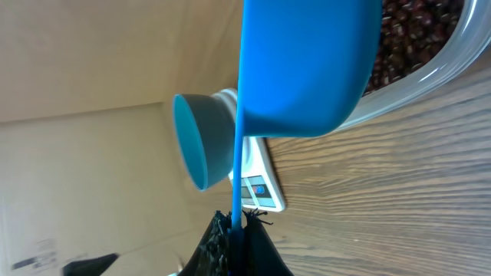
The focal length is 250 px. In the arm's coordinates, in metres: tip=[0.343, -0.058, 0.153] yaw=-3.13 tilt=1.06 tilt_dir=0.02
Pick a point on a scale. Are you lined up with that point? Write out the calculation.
Scale: pixel (261, 191)
Where the gripper would land if it went straight down: (456, 138)
Error right in the picture ≈ -0.213 m
Error up in the picture ≈ -0.183 m
Picture right, in the arm's axes = (cos(yaw), sin(yaw)) = (cos(-3.13), sin(-3.13)) = (-1.000, -0.012)
Picture up, in the arm's axes = (-sin(yaw), cos(yaw)) = (0.012, -1.000)
Move = error right × picture right + error up × picture up = -0.213 × (-1.000, -0.012) + (-0.183) × (0.012, -1.000) = (0.211, 0.186) m
Goal = tip + move = (0.343, -0.058) + (0.211, 0.186) = (0.554, 0.128) m
Distance to move = √(0.211² + 0.186²) = 0.281 m
Lined up (within 0.02 m)? 0.281 ≥ 0.02, so no
